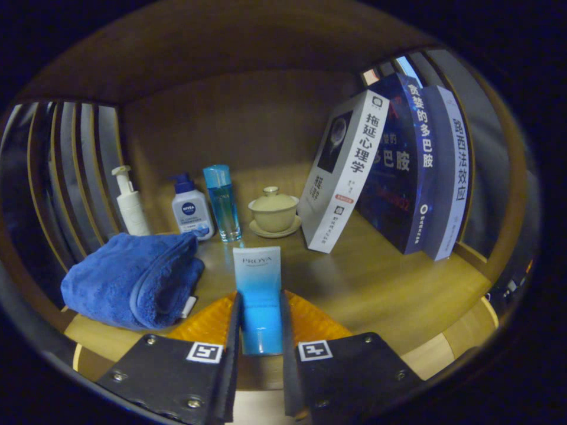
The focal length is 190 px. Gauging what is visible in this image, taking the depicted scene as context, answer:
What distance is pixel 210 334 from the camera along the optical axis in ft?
0.238

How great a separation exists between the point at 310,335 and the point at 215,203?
0.846 ft

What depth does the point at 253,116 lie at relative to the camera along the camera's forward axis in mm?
321

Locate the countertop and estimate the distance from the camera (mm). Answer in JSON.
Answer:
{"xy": [382, 283], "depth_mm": 181}

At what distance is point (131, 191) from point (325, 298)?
1.092 ft

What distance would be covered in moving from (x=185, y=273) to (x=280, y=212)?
161mm

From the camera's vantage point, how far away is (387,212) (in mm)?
263

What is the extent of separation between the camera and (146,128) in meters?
0.285

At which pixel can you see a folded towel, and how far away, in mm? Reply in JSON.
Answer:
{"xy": [134, 280], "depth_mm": 123}

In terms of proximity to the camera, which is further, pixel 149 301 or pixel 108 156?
pixel 108 156

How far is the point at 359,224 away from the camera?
1.088ft

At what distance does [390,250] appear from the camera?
23.9 cm

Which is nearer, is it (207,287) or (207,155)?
(207,287)

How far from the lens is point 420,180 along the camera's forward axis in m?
0.177

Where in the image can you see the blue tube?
[258,295]

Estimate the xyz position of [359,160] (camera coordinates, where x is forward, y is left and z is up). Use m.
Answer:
(0.203, -0.089, 0.069)

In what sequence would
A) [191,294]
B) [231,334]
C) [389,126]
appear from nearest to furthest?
[231,334] < [191,294] < [389,126]

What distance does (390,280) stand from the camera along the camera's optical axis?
0.182 meters

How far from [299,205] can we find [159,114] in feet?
1.186

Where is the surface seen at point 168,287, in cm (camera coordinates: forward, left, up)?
(14.6, 10.6, -8.0)
